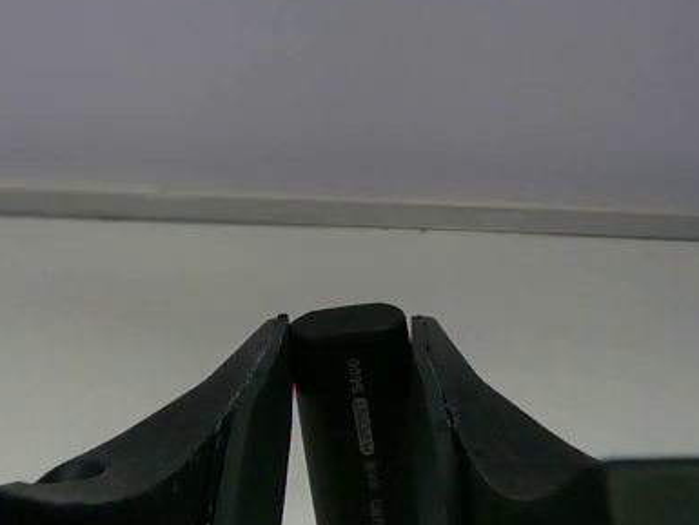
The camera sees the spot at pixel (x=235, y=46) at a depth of 17.5 inches.
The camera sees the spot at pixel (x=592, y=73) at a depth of 17.4 inches.
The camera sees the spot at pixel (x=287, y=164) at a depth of 20.5 inches.
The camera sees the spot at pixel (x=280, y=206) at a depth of 20.7 inches.
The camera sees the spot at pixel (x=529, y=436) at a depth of 3.4 inches.
